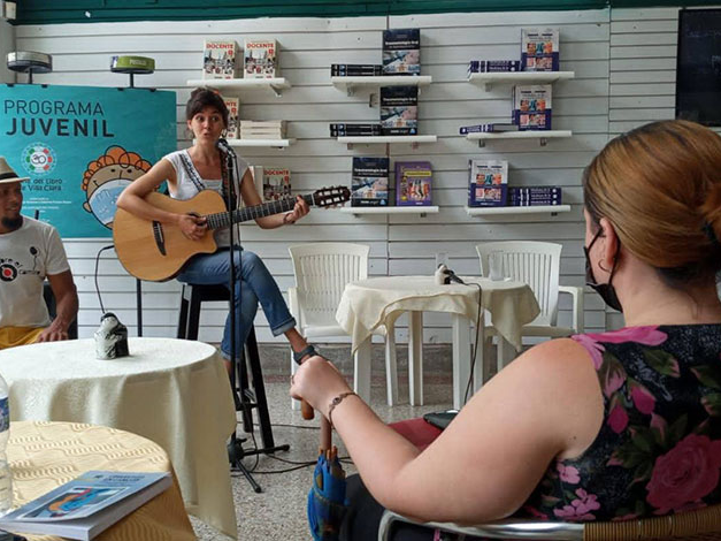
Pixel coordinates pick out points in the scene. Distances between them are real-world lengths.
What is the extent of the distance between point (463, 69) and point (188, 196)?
243 centimetres

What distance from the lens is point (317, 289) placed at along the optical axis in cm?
507

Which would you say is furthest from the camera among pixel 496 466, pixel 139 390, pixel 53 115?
pixel 53 115

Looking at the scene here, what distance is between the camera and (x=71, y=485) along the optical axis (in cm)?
121

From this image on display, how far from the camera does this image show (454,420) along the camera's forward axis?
1057mm

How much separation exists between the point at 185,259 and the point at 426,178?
215cm

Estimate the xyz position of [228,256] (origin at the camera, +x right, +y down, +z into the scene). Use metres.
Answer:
(-0.64, -0.07, 3.78)

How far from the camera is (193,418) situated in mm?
2425

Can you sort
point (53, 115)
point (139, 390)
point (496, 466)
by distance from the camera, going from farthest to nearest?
point (53, 115), point (139, 390), point (496, 466)

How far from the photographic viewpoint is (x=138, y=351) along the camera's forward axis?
2.62 m

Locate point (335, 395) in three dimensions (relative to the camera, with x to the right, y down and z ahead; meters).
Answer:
(-0.04, 0.21, 1.30)

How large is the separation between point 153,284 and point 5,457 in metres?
4.59

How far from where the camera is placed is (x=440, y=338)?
562 centimetres

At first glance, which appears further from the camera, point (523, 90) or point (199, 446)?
point (523, 90)

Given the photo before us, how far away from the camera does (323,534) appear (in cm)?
141

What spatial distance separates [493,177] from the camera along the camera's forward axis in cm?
540

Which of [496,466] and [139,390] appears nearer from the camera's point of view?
[496,466]

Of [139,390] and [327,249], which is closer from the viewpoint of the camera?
[139,390]

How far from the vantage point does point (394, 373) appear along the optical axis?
468 cm

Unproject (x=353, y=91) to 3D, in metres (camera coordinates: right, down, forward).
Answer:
(-0.05, -1.26, 5.51)

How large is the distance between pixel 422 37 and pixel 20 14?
2.97m

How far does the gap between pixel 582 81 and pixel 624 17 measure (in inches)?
19.5

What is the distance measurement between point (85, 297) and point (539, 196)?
3.36 meters
